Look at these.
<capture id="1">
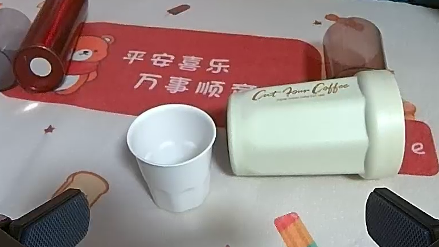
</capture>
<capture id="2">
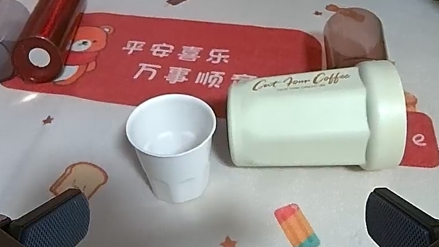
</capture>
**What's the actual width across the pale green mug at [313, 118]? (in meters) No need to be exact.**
Around 0.07 m.

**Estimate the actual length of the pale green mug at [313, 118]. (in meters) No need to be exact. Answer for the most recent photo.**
Around 0.13 m.

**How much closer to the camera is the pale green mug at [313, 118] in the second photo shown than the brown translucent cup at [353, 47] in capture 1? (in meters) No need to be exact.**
0.12 m.

